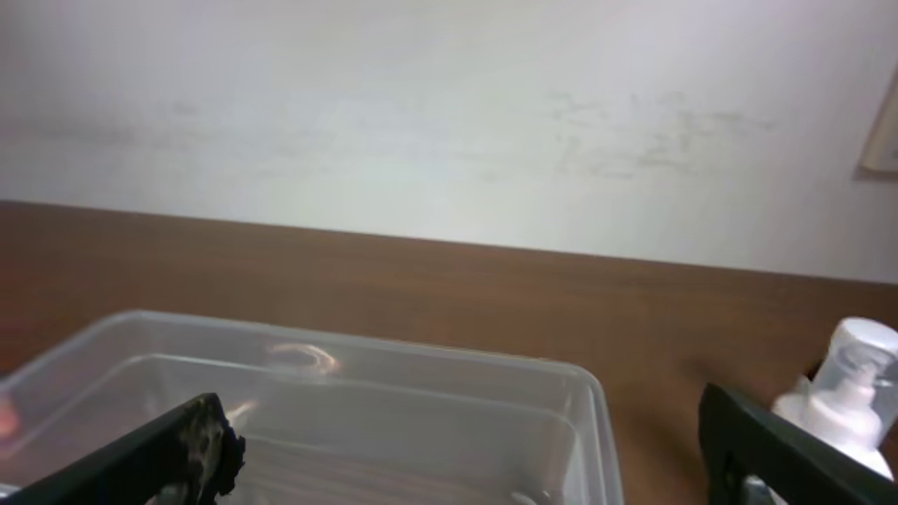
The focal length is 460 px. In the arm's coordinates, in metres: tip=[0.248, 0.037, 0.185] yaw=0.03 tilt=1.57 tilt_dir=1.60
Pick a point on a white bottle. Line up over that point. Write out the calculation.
White bottle: at (849, 386)
Going straight down, the gripper lands: below the picture
Offset right in the picture ≈ 0.185 m
Offset up in the picture ≈ 0.092 m
Picture right, in the arm's axes = (cos(yaw), sin(yaw)) = (cos(0.03), sin(0.03)) = (1.000, 0.030)
Picture up, in the arm's axes = (-sin(yaw), cos(yaw)) = (-0.030, 1.000)
Move = offset right * picture right + offset up * picture up = 0.185 * (1.000, 0.030) + 0.092 * (-0.030, 1.000) = (0.182, 0.098) m
New position = tip + move = (0.248, 0.037) + (0.182, 0.098) = (0.430, 0.135) m
Distance to move = sqrt(0.182^2 + 0.098^2) = 0.207 m
Lined up before the move (within 0.02 m)? 0.207 >= 0.02, so no
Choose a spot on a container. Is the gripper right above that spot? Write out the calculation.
Container: at (352, 344)
Going straight down, the gripper lands: below the picture
Offset right in the picture ≈ -0.058 m
Offset up in the picture ≈ 0.162 m
Picture right, in the arm's axes = (cos(yaw), sin(yaw)) = (cos(0.03), sin(0.03)) = (1.000, 0.030)
Picture up, in the arm's axes = (-sin(yaw), cos(yaw)) = (-0.030, 1.000)
Move = offset right * picture right + offset up * picture up = -0.058 * (1.000, 0.030) + 0.162 * (-0.030, 1.000) = (-0.063, 0.160) m
New position = tip + move = (0.248, 0.037) + (-0.063, 0.160) = (0.185, 0.197) m
Distance to move = sqrt((-0.063)^2 + 0.160^2) = 0.172 m
Lined up (within 0.02 m)? 0.172 >= 0.02, so no
